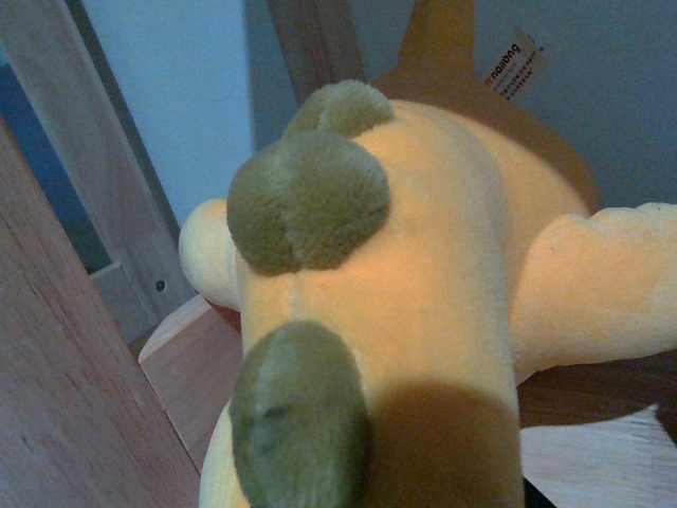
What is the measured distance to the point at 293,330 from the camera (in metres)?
0.062

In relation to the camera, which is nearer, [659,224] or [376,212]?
[376,212]

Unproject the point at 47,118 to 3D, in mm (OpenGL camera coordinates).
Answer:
(-265, 128, -378)

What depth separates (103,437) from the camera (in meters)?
0.140

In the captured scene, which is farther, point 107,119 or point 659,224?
point 107,119

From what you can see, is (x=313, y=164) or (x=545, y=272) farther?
(x=545, y=272)

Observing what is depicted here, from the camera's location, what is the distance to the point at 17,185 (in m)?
0.118

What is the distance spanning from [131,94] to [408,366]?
0.472 m

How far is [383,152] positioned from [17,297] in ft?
0.365

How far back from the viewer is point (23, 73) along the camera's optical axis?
0.363 meters

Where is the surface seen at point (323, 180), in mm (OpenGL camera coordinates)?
(-2, 11, -62)

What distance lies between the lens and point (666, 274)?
109 mm

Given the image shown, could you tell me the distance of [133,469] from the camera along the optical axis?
0.150 metres

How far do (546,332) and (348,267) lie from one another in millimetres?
72

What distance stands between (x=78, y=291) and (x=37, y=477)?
5.7 cm

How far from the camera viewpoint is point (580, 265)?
11.0cm

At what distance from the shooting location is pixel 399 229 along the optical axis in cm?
6.8

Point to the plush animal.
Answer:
(423,319)
